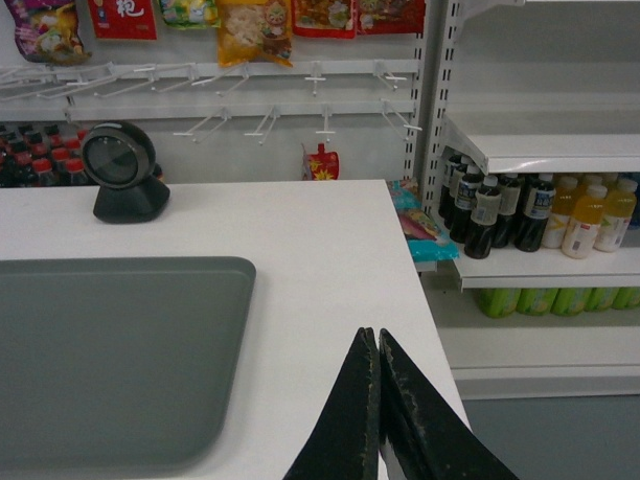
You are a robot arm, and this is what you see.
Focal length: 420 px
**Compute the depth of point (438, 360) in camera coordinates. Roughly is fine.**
38 centimeters

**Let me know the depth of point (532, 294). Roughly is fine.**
112 centimeters

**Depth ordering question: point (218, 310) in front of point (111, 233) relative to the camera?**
Yes

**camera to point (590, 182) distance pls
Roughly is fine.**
96 centimeters

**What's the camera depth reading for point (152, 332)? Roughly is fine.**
41 centimeters

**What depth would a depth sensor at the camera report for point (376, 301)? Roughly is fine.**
45 centimeters

